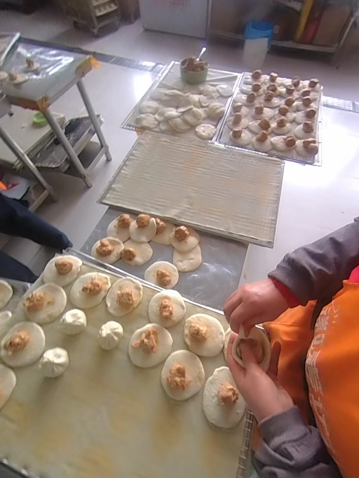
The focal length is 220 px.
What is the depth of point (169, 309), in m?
0.532
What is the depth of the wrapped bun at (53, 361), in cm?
48.5
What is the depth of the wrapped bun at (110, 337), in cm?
51.4
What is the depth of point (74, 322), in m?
0.497
